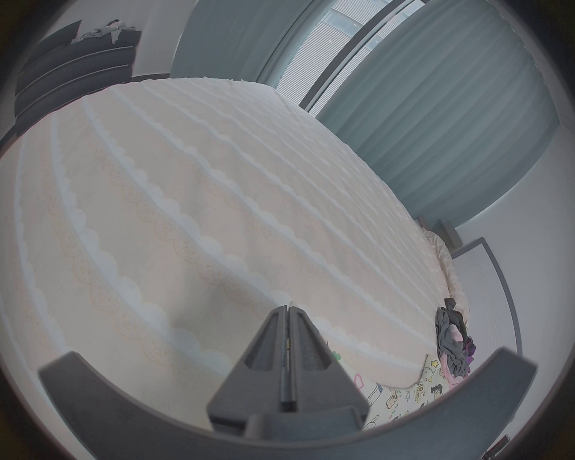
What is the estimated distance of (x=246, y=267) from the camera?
0.144 metres

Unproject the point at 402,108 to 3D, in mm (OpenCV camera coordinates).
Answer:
(814, -861, 760)

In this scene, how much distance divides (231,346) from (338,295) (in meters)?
0.140

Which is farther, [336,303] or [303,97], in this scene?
[303,97]

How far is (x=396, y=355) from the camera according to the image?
187 millimetres

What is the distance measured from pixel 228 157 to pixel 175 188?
99 mm

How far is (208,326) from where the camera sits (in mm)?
101

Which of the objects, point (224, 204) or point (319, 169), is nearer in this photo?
point (224, 204)

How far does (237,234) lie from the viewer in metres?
0.158

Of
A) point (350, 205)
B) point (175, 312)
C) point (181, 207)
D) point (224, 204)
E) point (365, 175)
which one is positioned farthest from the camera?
point (365, 175)

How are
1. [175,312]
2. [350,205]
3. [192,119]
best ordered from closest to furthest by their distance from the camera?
1. [175,312]
2. [192,119]
3. [350,205]

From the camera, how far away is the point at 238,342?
0.344 feet

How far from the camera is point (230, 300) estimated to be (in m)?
0.121

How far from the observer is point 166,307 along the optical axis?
0.091 meters

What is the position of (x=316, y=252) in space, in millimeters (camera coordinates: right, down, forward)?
(39, 30, 207)

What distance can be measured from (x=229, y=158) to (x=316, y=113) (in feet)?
3.913

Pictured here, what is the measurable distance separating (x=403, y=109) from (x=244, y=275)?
1.392 metres

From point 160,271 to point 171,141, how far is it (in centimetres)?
18.1

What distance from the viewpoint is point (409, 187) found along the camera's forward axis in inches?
43.44

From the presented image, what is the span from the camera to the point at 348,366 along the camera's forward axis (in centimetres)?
13.7

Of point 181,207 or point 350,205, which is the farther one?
point 350,205

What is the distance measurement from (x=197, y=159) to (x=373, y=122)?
4.112 feet

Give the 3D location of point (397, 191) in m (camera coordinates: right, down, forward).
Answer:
(0.959, -0.338, 1.163)
